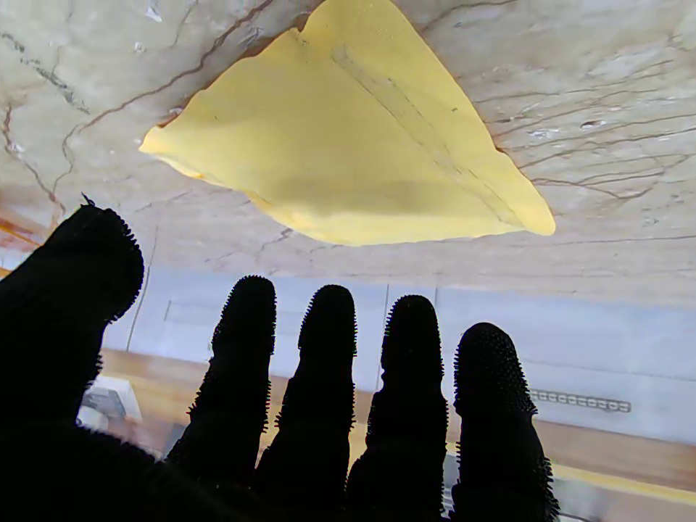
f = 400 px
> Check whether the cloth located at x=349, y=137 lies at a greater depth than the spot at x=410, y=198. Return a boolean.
False
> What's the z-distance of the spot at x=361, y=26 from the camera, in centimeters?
10.8 cm from the camera.
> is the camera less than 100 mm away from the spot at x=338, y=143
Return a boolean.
False
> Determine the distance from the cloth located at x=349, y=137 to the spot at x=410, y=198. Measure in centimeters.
Around 5.9 cm, point to point.
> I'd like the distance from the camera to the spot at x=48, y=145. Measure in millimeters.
Roughly 194 mm.
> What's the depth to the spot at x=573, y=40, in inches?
Its depth is about 4.3 in.
